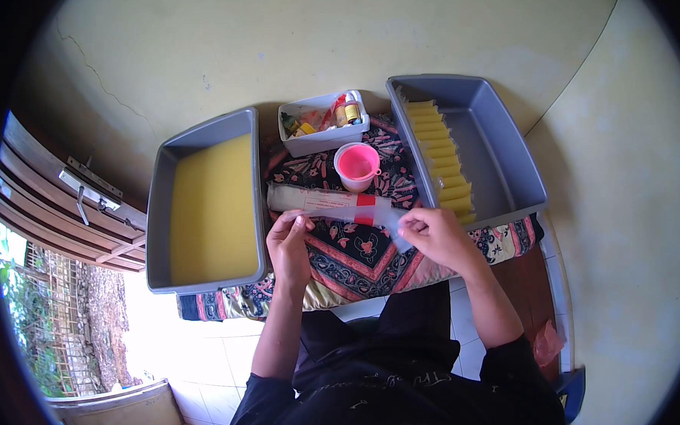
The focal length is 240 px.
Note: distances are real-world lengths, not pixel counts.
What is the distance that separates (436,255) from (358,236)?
0.217 metres

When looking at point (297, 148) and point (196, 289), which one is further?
point (297, 148)

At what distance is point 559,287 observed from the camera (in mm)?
693

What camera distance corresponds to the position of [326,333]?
56.5 cm

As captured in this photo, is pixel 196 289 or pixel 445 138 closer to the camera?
pixel 196 289

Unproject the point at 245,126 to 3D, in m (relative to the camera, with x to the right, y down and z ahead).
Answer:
(-0.223, -0.200, 0.491)

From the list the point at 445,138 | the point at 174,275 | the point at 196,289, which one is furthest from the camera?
the point at 445,138

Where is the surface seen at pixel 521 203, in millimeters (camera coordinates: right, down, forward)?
(445, -24, 450)

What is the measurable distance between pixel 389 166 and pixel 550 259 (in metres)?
0.963

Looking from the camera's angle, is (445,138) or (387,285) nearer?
(387,285)

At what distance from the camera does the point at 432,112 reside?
0.538 m

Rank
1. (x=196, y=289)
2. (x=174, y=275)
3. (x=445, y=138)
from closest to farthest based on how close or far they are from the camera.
1. (x=196, y=289)
2. (x=174, y=275)
3. (x=445, y=138)

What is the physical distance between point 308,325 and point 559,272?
3.699 feet

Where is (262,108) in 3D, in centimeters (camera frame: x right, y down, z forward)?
(-18.9, -25.0, 50.4)

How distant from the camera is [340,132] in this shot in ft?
1.629

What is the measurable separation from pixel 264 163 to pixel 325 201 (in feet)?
0.643

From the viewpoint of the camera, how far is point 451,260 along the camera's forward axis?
0.945 ft

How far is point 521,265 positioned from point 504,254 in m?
0.517

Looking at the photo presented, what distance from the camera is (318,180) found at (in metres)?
0.536

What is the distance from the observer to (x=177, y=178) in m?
0.516

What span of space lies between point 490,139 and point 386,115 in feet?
0.987

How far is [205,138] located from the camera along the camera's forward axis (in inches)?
19.46

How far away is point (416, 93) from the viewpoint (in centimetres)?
53.1
